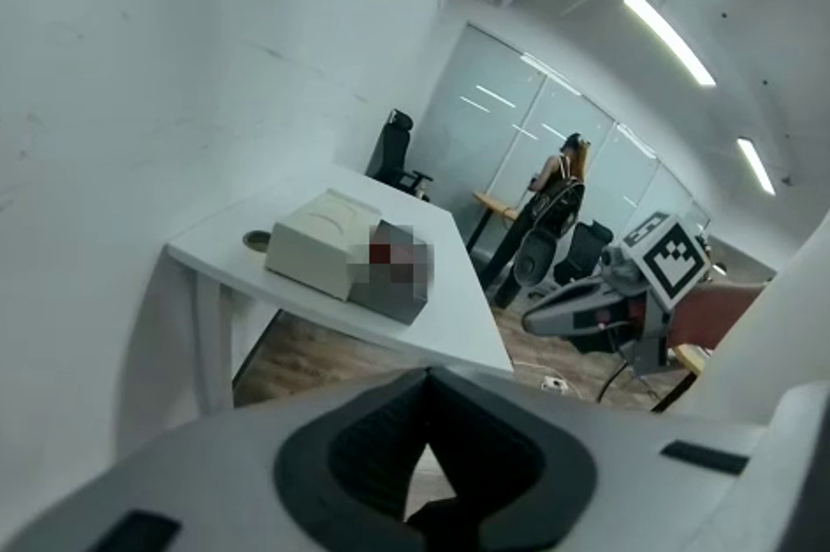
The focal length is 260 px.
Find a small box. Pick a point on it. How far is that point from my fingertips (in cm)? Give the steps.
Where the fingertips would meet: at (440, 361), depth ≈ 11.0 cm
Small box: at (319, 243), depth ≈ 35.7 cm
Forward = object depth − fingertip depth = 35.7 − 11.0 = 24.7 cm
Right of the fingertips ≈ -15.3 cm
Down from the fingertips ≈ -4.9 cm
Total distance = √(forward² + right² + down²) = √(24.7² + (-15.3)² + (-4.9)²) = 29.5 cm
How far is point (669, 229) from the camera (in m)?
0.195
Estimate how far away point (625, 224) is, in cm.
294.5
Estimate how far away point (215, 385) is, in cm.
49.9
